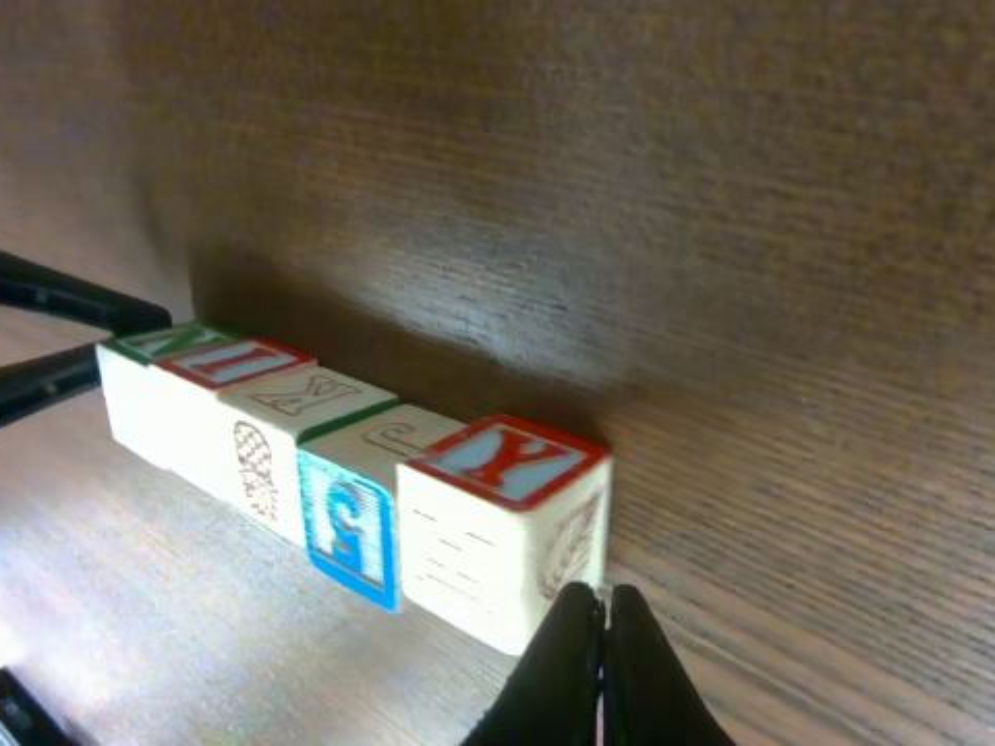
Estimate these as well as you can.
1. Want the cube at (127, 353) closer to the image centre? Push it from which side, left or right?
left
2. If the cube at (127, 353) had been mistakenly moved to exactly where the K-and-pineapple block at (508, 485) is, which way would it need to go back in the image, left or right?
left
